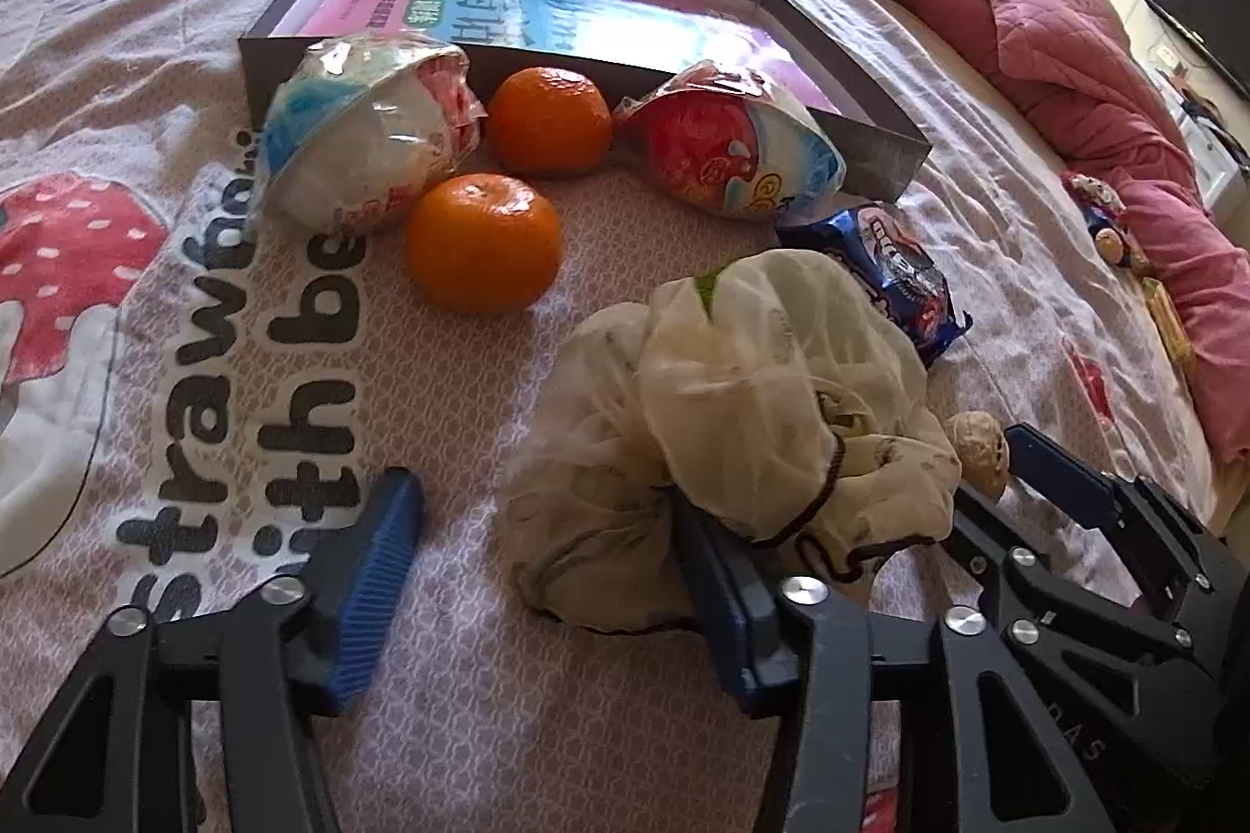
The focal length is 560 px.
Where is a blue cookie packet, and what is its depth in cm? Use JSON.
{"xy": [870, 239], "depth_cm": 16.1}
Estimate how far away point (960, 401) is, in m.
0.17
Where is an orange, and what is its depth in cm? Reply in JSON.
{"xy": [486, 242], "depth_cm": 12.5}
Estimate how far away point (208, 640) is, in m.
0.06
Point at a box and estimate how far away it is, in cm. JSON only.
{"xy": [628, 16], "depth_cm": 29.7}
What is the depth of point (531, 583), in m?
0.10
